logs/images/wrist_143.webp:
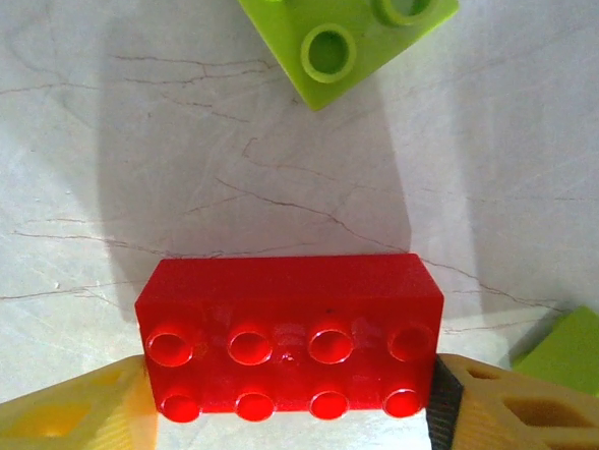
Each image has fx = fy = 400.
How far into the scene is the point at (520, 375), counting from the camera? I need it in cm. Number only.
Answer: 7.9
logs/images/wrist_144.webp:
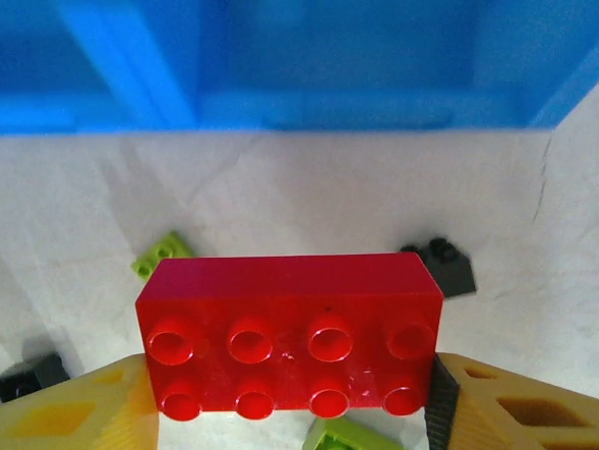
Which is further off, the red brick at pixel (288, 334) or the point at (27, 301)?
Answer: point at (27, 301)
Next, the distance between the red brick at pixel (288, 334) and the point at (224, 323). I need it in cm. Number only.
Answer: 1.3
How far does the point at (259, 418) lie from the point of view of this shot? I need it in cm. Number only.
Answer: 8.7
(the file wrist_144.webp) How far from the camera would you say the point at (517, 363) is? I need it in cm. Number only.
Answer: 23.5
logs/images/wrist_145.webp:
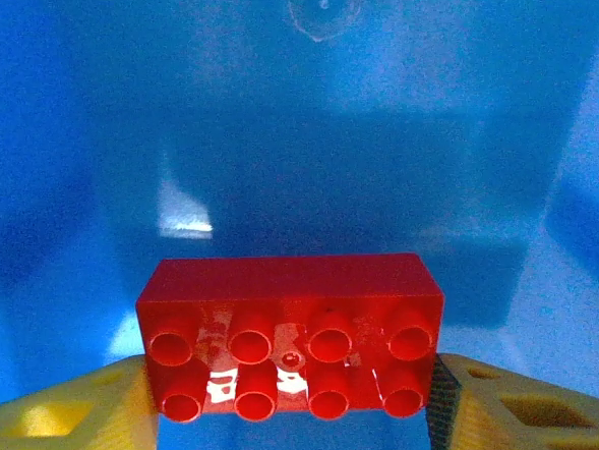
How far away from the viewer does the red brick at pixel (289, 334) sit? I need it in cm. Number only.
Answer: 8.4
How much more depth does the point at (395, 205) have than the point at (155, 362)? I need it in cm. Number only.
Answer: 2.8
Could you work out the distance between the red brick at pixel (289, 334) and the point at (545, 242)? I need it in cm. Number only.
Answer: 7.8
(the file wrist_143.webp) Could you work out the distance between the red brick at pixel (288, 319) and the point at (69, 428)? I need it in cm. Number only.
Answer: 4.1
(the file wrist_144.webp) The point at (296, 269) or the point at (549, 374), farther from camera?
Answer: point at (549, 374)
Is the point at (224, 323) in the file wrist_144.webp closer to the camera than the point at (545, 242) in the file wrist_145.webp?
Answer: Yes.
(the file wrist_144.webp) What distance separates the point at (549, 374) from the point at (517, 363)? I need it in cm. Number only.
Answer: 2.0
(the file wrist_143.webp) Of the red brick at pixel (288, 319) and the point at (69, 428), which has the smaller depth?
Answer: point at (69, 428)
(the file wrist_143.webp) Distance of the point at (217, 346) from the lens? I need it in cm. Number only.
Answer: 8.2
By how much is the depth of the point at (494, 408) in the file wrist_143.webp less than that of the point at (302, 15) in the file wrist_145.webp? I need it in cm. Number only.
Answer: 2.3
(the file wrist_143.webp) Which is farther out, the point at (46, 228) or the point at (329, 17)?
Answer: point at (46, 228)
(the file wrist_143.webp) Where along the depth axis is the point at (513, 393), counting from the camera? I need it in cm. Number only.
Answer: 7.1
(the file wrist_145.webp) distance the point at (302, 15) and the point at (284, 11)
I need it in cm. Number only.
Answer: 0.4
